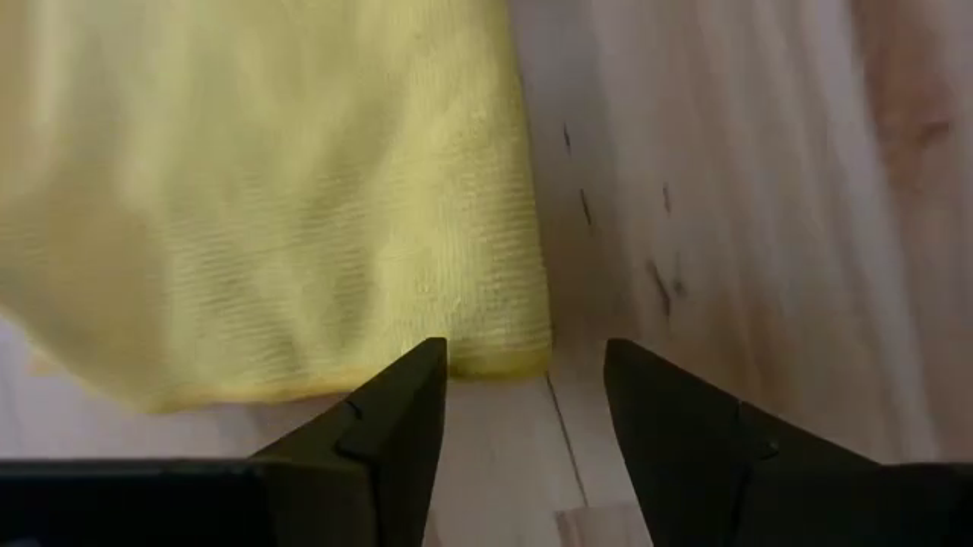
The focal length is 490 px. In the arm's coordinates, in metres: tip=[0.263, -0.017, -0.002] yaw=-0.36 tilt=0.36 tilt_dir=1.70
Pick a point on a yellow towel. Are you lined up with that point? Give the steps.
Yellow towel: at (268, 221)
Spot straight below the gripper: (536, 361)
Error right in the picture ≈ -0.070 m
Error up in the picture ≈ 0.033 m
Picture right, in the arm's axes = (cos(yaw), sin(yaw)) = (cos(-0.36), sin(-0.36)) = (0.936, -0.352)
Picture up, in the arm's axes = (-sin(yaw), cos(yaw)) = (0.352, 0.936)
Move = error right * picture right + error up * picture up = -0.070 * (0.936, -0.352) + 0.033 * (0.352, 0.936) = (-0.054, 0.056) m
Target = tip + move = (0.263, -0.017) + (-0.054, 0.056) = (0.209, 0.039) m
Distance to move = sqrt((-0.054)^2 + 0.056^2) = 0.078 m
Lined up (within 0.02 m)? 0.078 >= 0.02, so no
